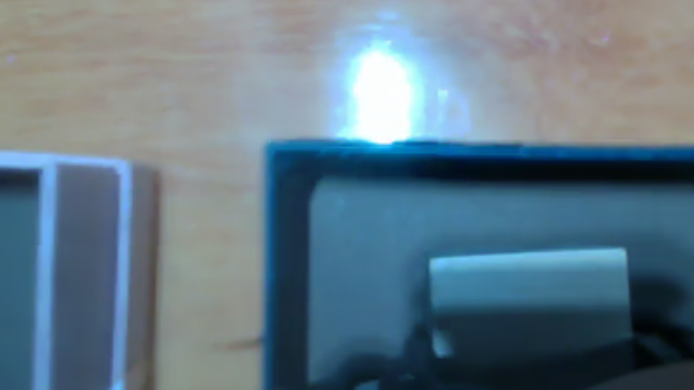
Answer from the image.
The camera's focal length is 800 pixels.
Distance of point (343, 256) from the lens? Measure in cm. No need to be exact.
~30 cm
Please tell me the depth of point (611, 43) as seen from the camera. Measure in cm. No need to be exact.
~29 cm
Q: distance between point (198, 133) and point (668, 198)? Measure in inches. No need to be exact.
~7 in
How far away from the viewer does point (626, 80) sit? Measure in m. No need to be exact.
~0.29 m
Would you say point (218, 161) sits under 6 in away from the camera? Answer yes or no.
no
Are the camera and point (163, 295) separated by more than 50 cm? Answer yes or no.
no
